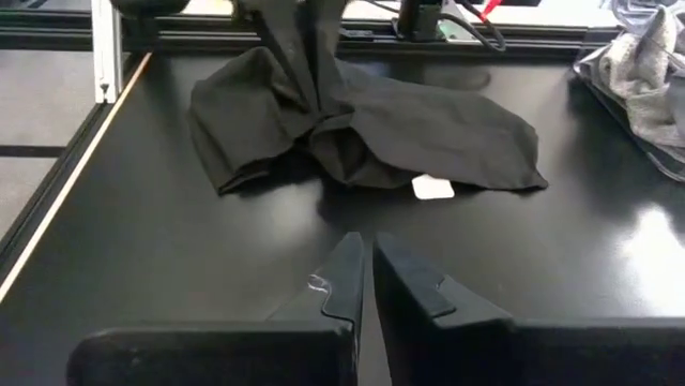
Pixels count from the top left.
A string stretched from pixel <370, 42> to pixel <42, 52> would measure 409mm.
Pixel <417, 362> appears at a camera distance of 65mm.
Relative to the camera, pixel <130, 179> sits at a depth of 302mm.
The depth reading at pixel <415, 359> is 67mm.
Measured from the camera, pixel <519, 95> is 421mm away.
